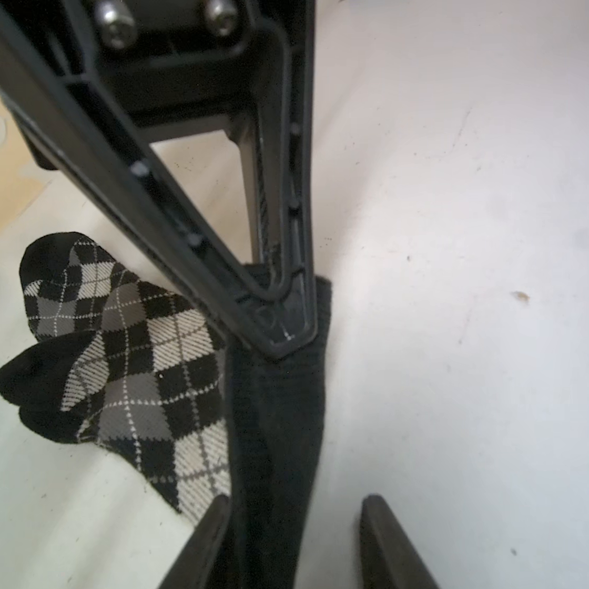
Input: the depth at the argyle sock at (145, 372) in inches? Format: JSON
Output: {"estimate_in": 6.5}
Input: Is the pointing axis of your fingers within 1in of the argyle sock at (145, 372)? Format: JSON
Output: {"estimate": false}
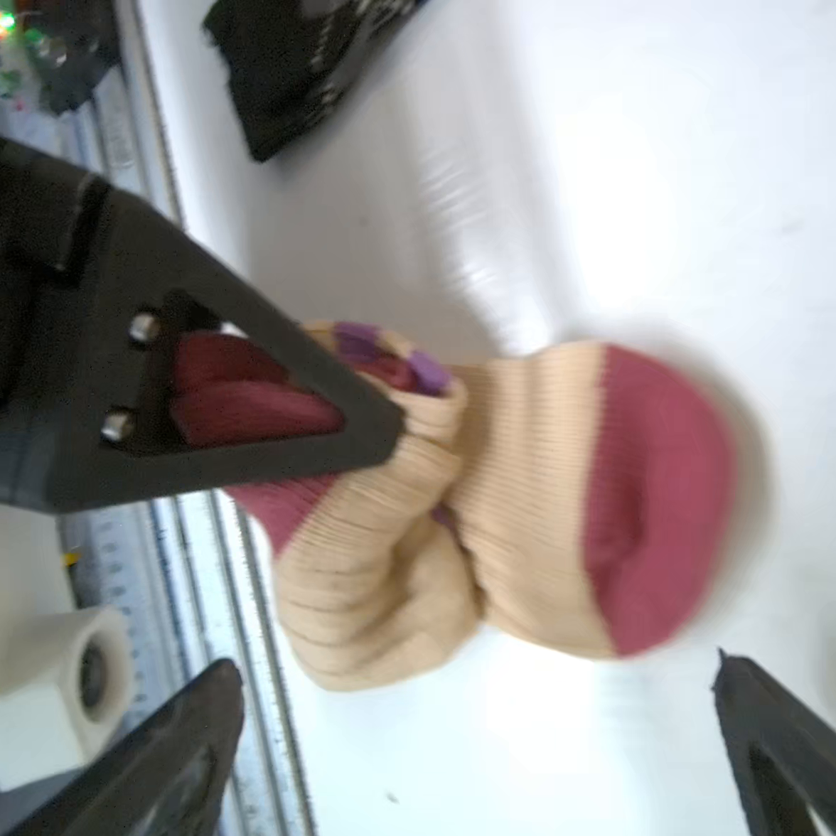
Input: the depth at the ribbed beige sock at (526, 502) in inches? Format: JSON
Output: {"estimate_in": 5.5}
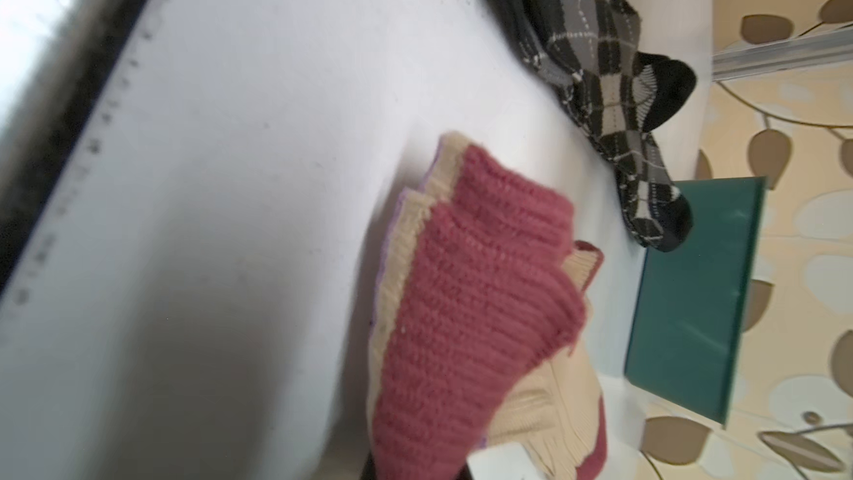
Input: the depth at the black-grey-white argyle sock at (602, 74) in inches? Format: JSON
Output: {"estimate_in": 7.0}
